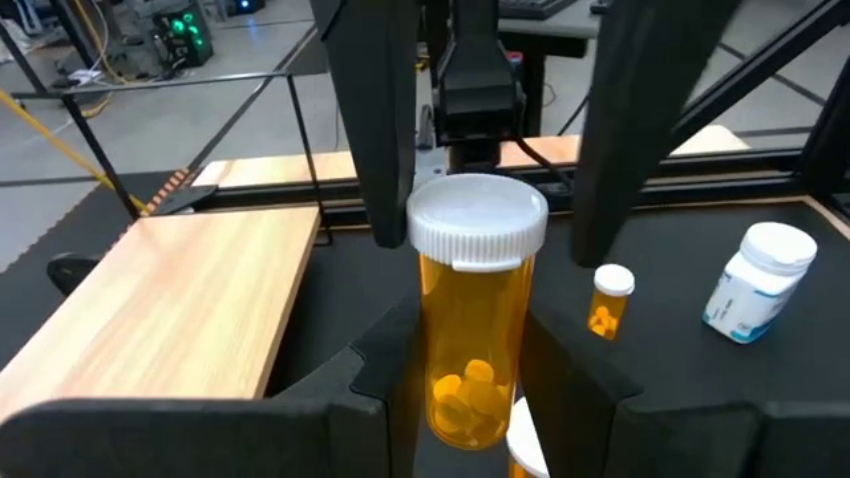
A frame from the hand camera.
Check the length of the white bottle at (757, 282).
around 0.091 metres

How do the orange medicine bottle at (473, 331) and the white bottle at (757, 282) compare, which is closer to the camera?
the orange medicine bottle

